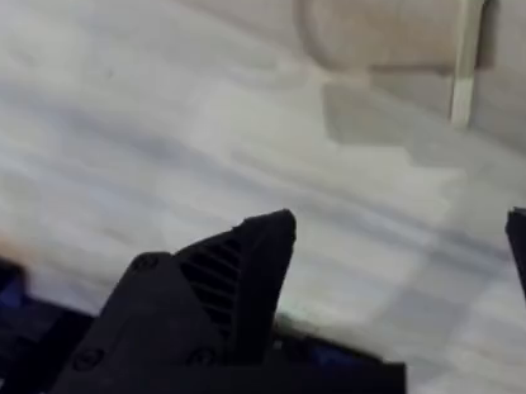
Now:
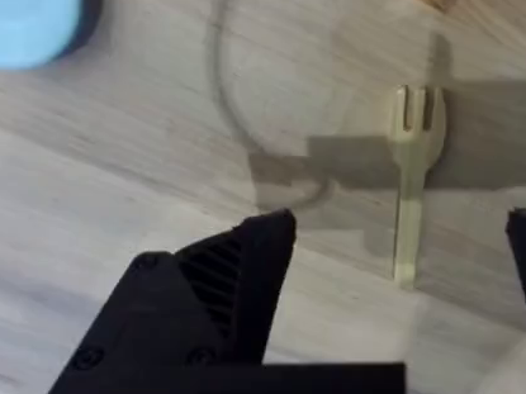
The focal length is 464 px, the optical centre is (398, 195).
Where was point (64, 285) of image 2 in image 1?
[174, 136]
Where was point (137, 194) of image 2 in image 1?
[241, 42]
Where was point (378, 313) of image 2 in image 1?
[436, 157]
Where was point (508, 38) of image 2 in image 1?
out of view
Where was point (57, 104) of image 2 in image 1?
out of view
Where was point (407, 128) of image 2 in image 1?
out of view
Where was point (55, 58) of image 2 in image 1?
out of view
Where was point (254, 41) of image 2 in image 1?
out of view
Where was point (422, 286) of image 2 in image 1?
[475, 128]
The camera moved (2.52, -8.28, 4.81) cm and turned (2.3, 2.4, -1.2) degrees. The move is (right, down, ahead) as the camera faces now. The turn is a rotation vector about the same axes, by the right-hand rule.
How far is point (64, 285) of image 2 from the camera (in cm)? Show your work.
Match in image 1: (174, 136)
Lens distortion: small
With the camera's turn undone = (174, 136) rotated by (-2.3, -2.4, 1.2) degrees = (152, 149)
Parallax in y = 149 - 285 = -136 px
Pixels from centre = 149 - 195 = -46 px
Depth = (focal length * move down - pixels from centre * move ahead) / parallax = (464 * (-8.28) - (-46) * 4.81) / (-136) = (-3841.92 - (-221.26)) / (-136) = -3620.66 / (-136) = 26.6 cm
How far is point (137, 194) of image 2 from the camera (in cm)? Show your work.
Match in image 1: (241, 42)
Lens distortion: small
With the camera's turn undone = (241, 42) rotated by (-2.3, -2.4, 1.2) degrees = (224, 57)
Parallax in y = 57 - 194 = -137 px
Pixels from centre = 57 - 195 = -138 px
Depth = (focal length * move down - pixels from centre * move ahead) / parallax = (464 * (-8.28) - (-138) * 4.81) / (-137) = (-3841.92 - (-663.78)) / (-137) = -3178.14 / (-137) = 23.2 cm
